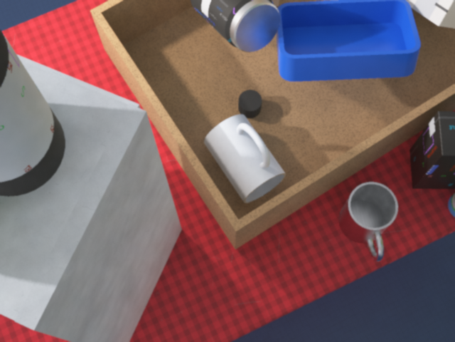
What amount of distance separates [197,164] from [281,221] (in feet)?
0.592

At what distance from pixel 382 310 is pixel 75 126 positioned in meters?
1.447

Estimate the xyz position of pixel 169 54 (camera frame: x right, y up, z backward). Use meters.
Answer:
(-0.096, 0.192, -1.103)

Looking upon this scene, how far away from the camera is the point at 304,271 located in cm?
99.3

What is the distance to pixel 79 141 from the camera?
1.894ft

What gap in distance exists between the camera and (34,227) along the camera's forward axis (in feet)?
1.816

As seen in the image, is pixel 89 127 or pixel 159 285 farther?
pixel 159 285

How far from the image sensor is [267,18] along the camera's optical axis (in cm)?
93.8

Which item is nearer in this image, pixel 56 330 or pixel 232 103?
pixel 56 330

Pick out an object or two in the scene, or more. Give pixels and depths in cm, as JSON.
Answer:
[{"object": "mug", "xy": [370, 213], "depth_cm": 101.6}]

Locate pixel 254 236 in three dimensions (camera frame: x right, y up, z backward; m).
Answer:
(0.041, -0.099, -1.009)

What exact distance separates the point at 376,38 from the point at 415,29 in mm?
70

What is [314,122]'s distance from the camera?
1065mm

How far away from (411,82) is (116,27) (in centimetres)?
48.4

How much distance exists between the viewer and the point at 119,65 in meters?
1.038

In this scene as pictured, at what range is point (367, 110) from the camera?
1.070 metres

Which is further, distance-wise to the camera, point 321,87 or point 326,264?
point 321,87

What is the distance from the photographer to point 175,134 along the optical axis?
934mm
